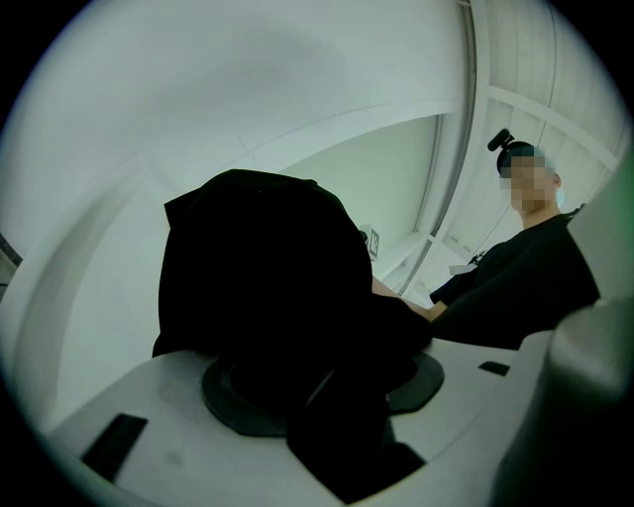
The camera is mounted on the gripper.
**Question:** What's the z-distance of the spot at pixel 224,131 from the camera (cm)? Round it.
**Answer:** 27 cm

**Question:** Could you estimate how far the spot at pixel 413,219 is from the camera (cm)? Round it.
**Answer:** 176 cm

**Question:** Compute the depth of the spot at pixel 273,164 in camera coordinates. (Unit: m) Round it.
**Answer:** 0.40 m

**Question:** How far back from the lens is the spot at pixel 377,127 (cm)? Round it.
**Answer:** 48 cm

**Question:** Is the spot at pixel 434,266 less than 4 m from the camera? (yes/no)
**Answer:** Yes

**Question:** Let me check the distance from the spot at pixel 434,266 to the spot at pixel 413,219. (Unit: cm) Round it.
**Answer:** 128 cm

